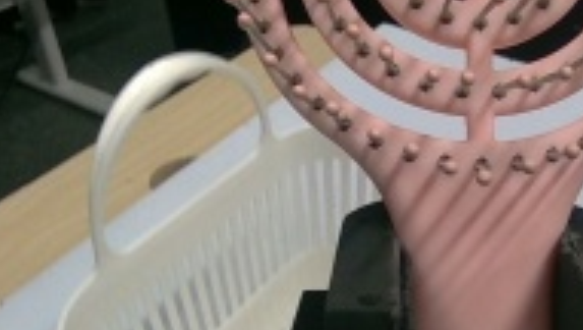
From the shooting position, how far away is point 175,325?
0.890 feet

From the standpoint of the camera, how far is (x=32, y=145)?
1679 millimetres

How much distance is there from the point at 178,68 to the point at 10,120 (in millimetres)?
1656

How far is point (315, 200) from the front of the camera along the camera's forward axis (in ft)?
1.06

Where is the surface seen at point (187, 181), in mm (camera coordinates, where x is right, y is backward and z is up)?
(-65, -449, -12)

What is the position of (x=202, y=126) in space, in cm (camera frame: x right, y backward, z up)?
(-6.4, -52.5, 2.8)

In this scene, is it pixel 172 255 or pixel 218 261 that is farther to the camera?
pixel 218 261

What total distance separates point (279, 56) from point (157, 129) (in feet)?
1.50

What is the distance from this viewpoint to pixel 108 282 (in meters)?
0.24

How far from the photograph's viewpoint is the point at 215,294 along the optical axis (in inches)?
11.46

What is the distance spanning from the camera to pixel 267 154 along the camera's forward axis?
0.30m

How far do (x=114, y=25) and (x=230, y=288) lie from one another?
2000 mm

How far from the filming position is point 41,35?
175.8cm

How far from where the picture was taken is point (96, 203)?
0.22 meters

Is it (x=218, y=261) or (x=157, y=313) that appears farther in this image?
(x=218, y=261)

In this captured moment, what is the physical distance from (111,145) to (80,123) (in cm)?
159.0
